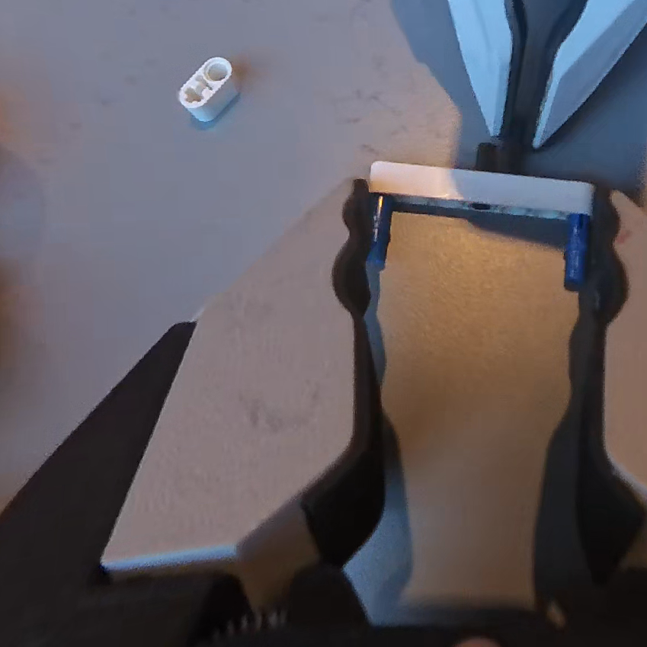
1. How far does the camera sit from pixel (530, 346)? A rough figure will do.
I'd estimate 0.14 metres.
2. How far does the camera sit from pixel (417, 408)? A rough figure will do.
I'd estimate 0.14 metres.
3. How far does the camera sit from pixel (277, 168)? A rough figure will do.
I'd estimate 0.16 metres.
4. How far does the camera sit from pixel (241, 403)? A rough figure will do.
I'd estimate 0.09 metres.
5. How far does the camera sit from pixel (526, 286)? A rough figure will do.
I'd estimate 0.14 metres.
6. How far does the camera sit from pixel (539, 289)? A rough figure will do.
I'd estimate 0.14 metres.
